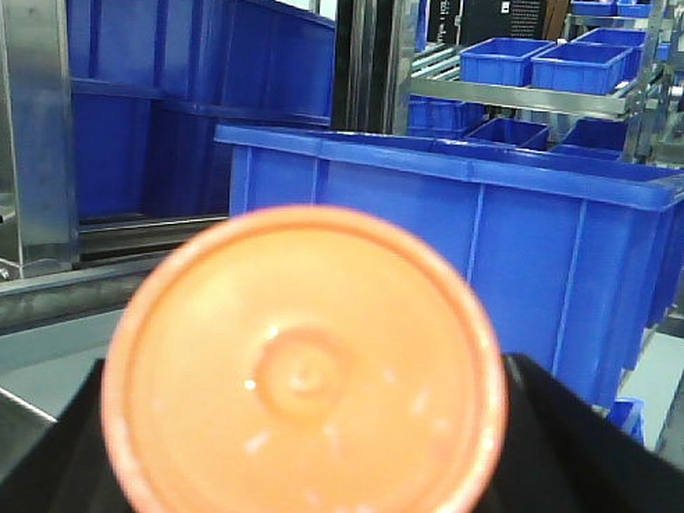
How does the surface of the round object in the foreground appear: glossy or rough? Smooth and glossy
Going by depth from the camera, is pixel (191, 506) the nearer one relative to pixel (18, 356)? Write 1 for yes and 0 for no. 1
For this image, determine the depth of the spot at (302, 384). about 91 millimetres
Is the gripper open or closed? The state of the gripper cannot be clearly determined, as a large round object blocks the view of it.
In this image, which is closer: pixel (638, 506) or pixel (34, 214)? pixel (638, 506)
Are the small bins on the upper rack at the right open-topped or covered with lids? Open-topped
